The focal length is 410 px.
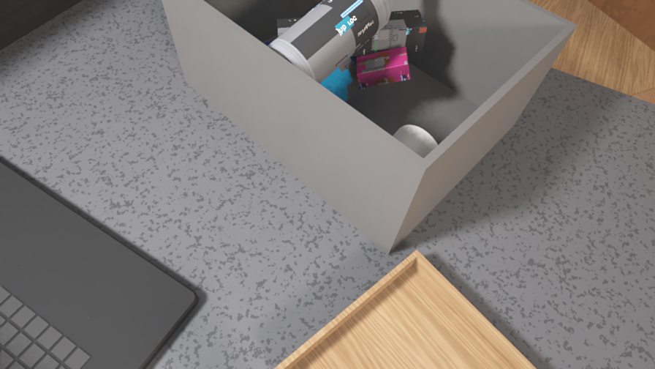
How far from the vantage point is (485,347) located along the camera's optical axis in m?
0.424

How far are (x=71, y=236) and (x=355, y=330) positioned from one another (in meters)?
0.331

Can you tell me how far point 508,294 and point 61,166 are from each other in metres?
0.567

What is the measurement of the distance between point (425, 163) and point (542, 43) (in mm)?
289

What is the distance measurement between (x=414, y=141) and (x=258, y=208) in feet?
0.676

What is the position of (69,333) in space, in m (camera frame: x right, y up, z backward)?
(-0.252, -0.145, -0.398)

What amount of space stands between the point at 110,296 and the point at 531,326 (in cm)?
44.7

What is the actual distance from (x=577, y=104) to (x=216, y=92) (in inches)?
21.93

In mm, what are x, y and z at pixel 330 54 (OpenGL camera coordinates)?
(3, 141, -443)

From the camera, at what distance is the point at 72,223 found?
46.4cm

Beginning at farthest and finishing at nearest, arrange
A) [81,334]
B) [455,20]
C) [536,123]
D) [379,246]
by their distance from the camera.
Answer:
1. [536,123]
2. [455,20]
3. [379,246]
4. [81,334]

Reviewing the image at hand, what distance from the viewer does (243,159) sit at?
0.545 meters

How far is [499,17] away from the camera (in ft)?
1.715

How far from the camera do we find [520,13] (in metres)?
0.501

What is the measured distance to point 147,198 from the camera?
503 millimetres

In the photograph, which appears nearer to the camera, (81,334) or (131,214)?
(81,334)

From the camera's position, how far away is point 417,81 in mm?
649

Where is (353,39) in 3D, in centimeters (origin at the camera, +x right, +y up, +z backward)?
(2.9, 16.2, -45.8)

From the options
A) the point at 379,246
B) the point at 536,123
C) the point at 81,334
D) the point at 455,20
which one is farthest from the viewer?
the point at 536,123

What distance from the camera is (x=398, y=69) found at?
0.520m

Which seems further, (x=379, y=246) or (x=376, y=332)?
(x=379, y=246)

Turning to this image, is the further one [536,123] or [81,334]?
[536,123]

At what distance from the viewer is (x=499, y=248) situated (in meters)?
0.493
